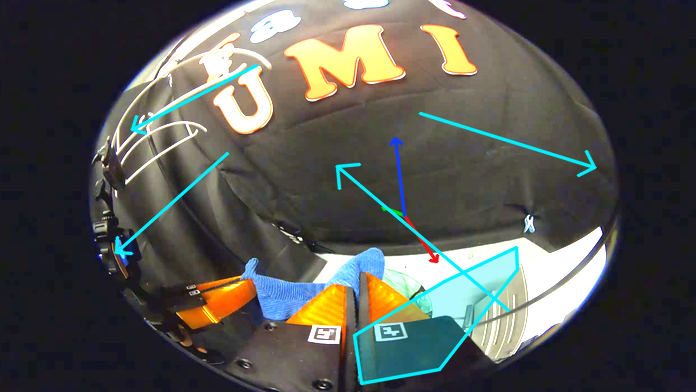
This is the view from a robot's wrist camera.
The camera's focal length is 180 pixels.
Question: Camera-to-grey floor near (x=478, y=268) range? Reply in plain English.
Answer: Looking through the camera, the grey floor near (x=478, y=268) is about 904 millimetres away.

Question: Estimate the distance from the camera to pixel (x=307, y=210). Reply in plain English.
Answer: The distance between the lens and pixel (x=307, y=210) is 959 millimetres.

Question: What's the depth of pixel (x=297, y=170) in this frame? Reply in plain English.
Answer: Pixel (x=297, y=170) appears at a camera distance of 787 millimetres.

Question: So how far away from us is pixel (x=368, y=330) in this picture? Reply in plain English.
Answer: From where the picture was taken, pixel (x=368, y=330) is about 60 millimetres away.

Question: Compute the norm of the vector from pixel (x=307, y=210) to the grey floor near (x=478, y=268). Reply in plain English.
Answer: Pixel (x=307, y=210) and the grey floor near (x=478, y=268) are 1222 millimetres apart.

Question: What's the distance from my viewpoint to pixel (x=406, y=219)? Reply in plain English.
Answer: The camera sees pixel (x=406, y=219) at a depth of 936 millimetres.

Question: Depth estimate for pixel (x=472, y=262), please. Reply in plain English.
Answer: From where the picture was taken, pixel (x=472, y=262) is about 960 millimetres away.

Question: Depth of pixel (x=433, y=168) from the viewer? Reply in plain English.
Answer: Seen from the camera, pixel (x=433, y=168) lies at a depth of 707 millimetres.

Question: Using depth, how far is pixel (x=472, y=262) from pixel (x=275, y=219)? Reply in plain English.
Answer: As the crow flies, pixel (x=472, y=262) to pixel (x=275, y=219) is 1389 millimetres.

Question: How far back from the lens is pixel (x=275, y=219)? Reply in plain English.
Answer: In this image, the depth of pixel (x=275, y=219) is roughly 1047 millimetres.

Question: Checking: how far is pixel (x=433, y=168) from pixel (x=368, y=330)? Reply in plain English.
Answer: The actual distance between pixel (x=433, y=168) and pixel (x=368, y=330) is close to 769 millimetres.

